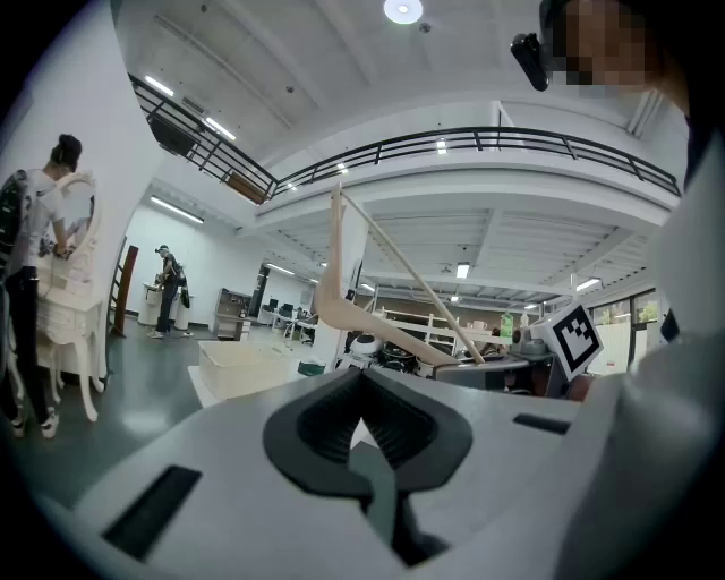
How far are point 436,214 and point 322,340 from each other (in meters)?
2.127

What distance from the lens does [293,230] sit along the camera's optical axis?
3.494 m

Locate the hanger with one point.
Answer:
(332, 304)

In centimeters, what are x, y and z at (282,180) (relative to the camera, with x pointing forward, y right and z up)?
(325.0, -174.9, 239.5)

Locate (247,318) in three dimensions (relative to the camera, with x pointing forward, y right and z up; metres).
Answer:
(3.937, -2.953, -0.806)

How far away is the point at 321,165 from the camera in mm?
2726

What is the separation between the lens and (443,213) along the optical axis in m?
2.057

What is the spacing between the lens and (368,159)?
2.274 m

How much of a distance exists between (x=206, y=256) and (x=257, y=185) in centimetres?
198.9

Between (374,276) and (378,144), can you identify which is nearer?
(374,276)

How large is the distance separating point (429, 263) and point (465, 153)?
8.519 feet

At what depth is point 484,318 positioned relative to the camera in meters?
5.067

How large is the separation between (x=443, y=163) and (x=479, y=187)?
42.6 cm

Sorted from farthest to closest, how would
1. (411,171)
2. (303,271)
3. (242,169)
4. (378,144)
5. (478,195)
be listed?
(303,271)
(242,169)
(378,144)
(411,171)
(478,195)

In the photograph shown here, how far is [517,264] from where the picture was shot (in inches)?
109.04

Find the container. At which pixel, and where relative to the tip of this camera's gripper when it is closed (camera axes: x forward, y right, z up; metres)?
(244, 366), offset (0.409, -0.433, -0.232)

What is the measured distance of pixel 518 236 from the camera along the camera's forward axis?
2.085 m

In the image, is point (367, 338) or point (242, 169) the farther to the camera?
point (242, 169)

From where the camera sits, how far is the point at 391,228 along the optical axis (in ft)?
8.881
